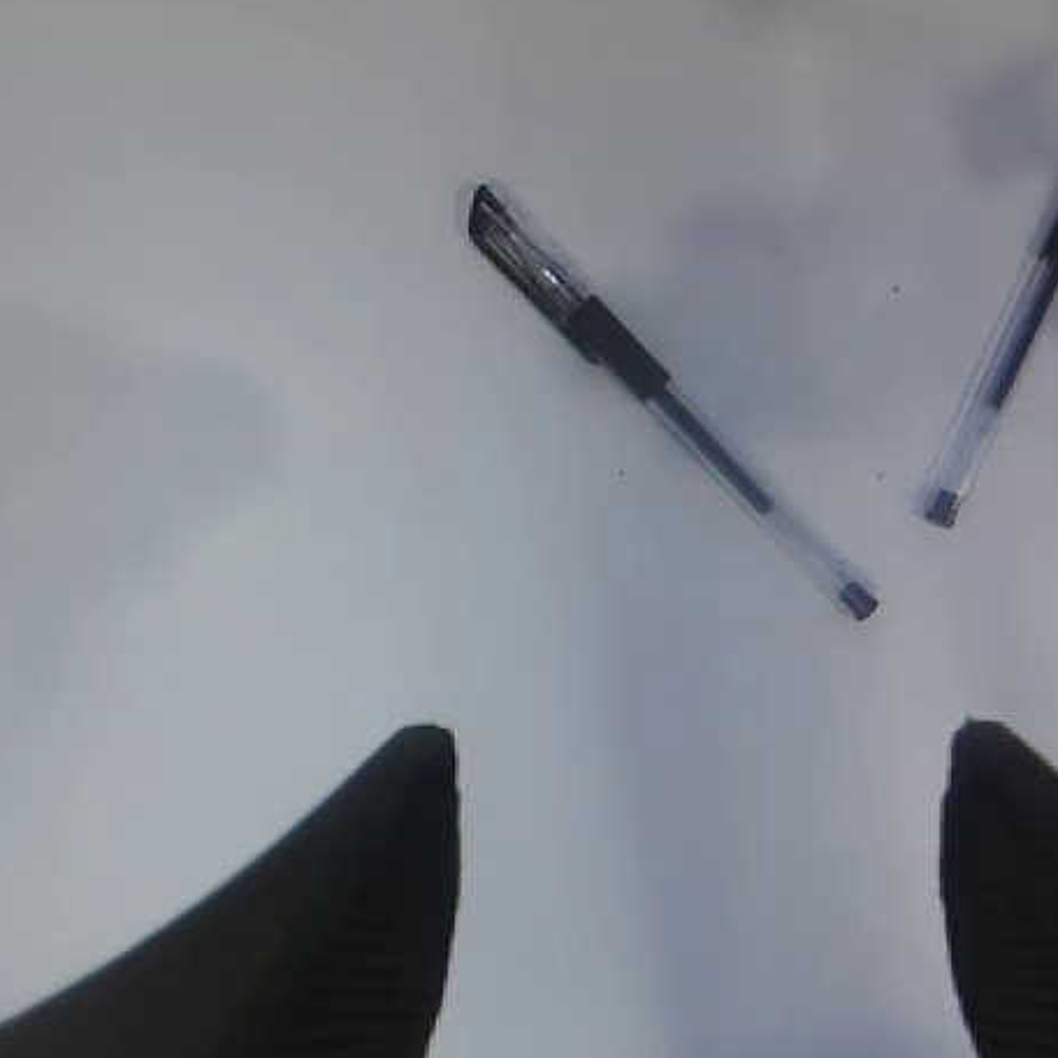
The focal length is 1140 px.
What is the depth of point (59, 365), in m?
0.279
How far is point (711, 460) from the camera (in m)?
0.307
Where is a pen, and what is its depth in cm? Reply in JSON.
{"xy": [513, 242], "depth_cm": 29.6}
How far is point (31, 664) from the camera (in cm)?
27.6
